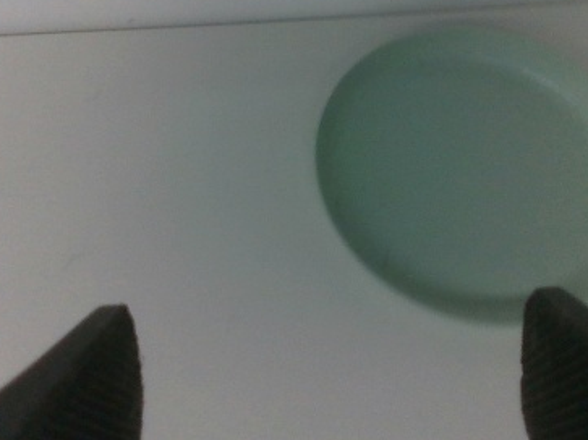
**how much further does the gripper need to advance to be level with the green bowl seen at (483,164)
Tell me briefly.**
Around 0.308 m to go.

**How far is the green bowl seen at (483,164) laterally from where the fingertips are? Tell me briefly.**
It comes to 0.099 m to the right.

